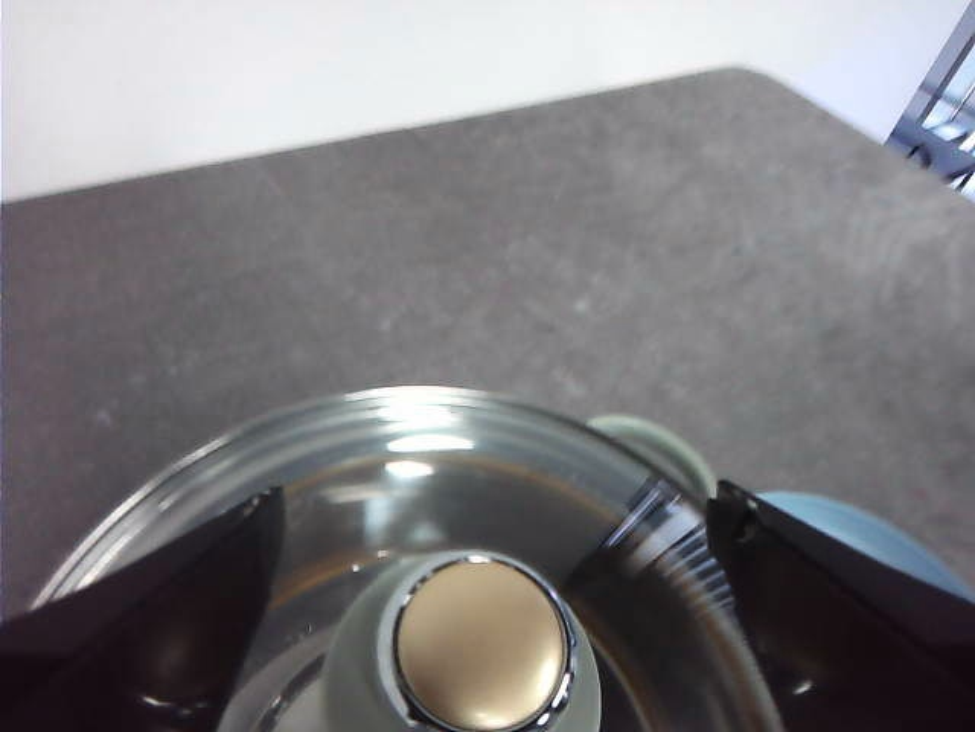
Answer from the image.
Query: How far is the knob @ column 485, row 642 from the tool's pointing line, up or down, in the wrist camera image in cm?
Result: Down: 4.2 centimeters
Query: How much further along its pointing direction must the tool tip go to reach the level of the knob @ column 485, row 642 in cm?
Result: 1.1 centimeters
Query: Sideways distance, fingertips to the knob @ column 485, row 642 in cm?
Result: Left: 0.3 centimeters
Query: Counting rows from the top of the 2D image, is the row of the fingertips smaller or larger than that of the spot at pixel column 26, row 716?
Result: Smaller
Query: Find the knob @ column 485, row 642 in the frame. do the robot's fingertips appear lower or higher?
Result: Higher
